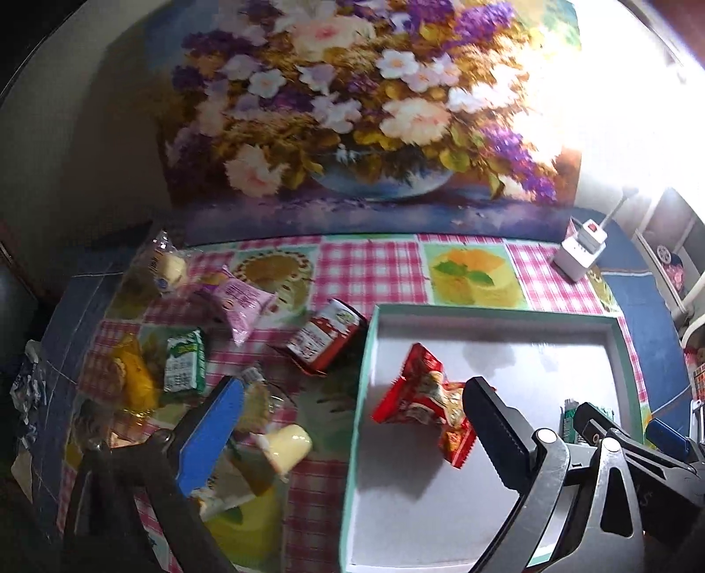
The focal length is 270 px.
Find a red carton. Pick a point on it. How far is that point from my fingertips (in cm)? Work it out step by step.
Where the fingertips would meet: pixel (350, 373), depth: about 13.1 cm
Red carton: pixel (326, 340), depth: about 23.1 cm
Ahead = object depth - fingertip depth = 23.1 - 13.1 = 10.0 cm
Right of the fingertips: about -2.1 cm
Down from the fingertips: about -0.3 cm
Total distance = sqrt(ahead^2 + right^2 + down^2) = sqrt(10.0^2 + (-2.1)^2 + (-0.3)^2) = 10.2 cm
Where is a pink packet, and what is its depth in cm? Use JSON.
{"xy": [243, 304], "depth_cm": 25.3}
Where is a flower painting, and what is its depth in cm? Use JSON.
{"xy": [366, 110], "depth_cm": 24.4}
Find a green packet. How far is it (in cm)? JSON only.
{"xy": [185, 362], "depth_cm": 22.8}
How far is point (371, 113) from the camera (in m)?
0.245
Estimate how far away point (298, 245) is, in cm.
34.2
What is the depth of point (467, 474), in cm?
17.1
